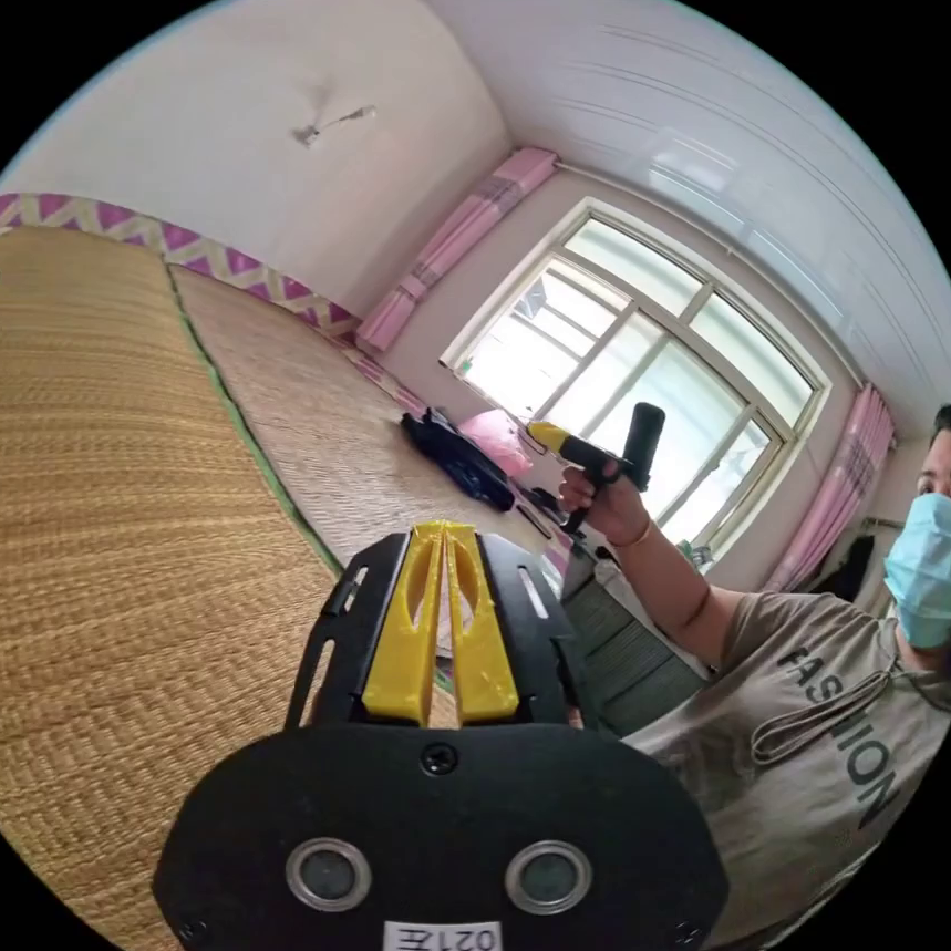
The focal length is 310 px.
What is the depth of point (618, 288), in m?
1.897
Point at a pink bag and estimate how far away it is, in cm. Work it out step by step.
Position in the image: (495, 431)
Edge pixels: (475, 415), (531, 465)
Apparent size = √((531 − 475)² + (465 − 415)²) = 75 px
Real size ≈ 43.1 cm
Distance from the camera = focal length × real size ÷ apparent size = 310 × 43.1 ÷ 75 = 178.1 cm
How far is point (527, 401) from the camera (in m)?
2.383
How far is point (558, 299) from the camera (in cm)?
216.5
